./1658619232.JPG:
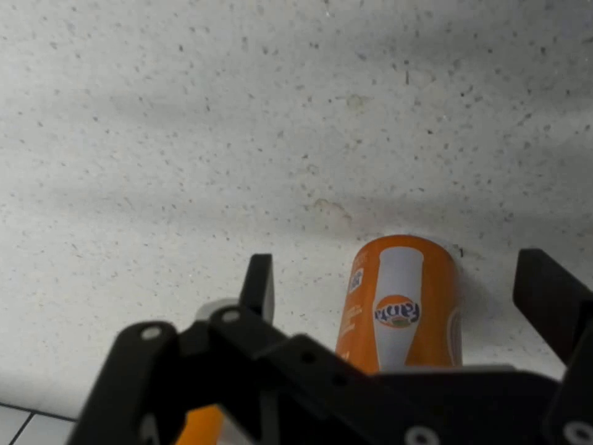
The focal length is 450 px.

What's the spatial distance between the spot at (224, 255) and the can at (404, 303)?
0.120 m.
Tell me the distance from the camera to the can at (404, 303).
0.181 m.
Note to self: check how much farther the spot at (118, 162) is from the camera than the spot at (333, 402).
0.160 m.
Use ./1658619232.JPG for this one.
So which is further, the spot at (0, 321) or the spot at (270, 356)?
The spot at (0, 321).
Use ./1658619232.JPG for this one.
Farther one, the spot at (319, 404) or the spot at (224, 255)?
The spot at (224, 255).
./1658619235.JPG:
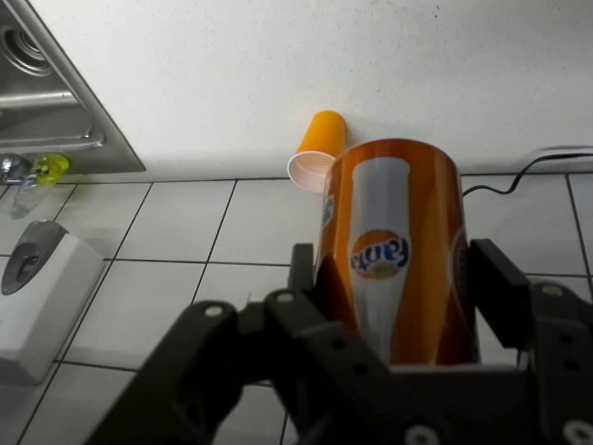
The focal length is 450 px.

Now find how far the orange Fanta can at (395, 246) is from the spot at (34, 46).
0.871 m.
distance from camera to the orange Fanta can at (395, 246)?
0.131 m.
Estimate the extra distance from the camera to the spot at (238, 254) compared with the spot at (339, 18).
0.180 m.
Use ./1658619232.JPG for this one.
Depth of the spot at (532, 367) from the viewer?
0.258 m.
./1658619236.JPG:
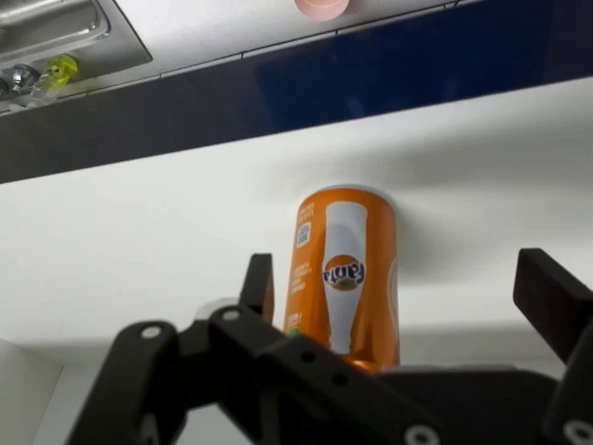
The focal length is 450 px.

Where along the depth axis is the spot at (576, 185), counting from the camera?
0.225 m.
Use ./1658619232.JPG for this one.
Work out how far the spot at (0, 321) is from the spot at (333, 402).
0.393 m.
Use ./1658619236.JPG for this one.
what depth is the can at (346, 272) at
0.212 m.
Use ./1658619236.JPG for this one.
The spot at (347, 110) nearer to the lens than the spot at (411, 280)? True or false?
True.
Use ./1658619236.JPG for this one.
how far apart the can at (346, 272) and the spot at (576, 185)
0.125 m.
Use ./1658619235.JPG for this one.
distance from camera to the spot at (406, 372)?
0.098 m.
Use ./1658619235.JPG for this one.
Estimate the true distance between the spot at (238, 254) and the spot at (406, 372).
0.697 m.
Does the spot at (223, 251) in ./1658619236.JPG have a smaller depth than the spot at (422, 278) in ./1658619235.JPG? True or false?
False.
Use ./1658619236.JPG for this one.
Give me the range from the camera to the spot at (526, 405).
0.086 m.
